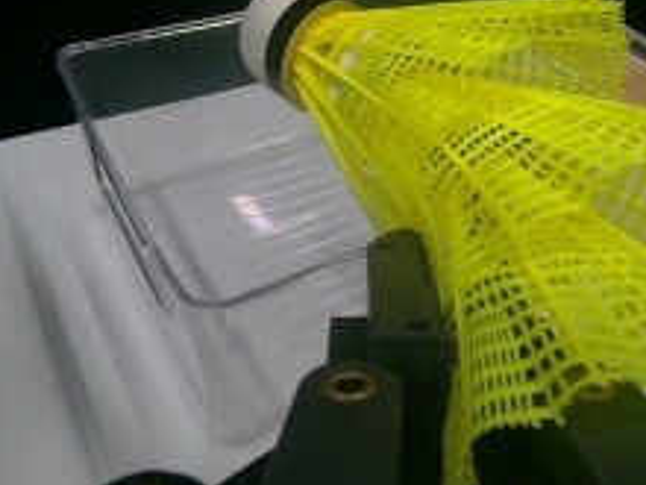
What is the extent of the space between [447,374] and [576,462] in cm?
2.2

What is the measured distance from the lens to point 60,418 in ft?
0.769

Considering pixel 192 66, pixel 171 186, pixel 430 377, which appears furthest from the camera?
pixel 171 186

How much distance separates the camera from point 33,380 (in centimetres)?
24.5

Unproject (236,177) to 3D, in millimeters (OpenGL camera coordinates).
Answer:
(-44, 33, -333)

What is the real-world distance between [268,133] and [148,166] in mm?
68

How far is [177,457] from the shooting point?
0.739ft

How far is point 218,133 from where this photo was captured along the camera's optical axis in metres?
0.358

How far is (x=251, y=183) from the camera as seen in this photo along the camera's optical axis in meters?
0.330

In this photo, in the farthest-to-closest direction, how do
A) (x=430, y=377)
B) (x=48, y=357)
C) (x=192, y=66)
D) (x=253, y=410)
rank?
1. (x=192, y=66)
2. (x=48, y=357)
3. (x=253, y=410)
4. (x=430, y=377)

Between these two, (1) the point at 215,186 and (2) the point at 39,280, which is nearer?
(2) the point at 39,280

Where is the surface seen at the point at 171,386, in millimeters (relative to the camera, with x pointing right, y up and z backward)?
(-56, -54, -245)

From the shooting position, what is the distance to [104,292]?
0.905ft

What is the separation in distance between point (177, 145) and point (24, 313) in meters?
0.122

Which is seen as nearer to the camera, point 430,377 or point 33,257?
point 430,377

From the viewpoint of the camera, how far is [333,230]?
30.6cm

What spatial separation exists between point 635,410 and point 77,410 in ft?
0.706

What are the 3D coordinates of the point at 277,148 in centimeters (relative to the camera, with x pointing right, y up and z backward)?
(-2.4, 5.1, -35.3)

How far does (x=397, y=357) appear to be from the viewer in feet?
0.254

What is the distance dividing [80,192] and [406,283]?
26.7cm

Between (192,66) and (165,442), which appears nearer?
(165,442)

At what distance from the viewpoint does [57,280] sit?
28.0cm
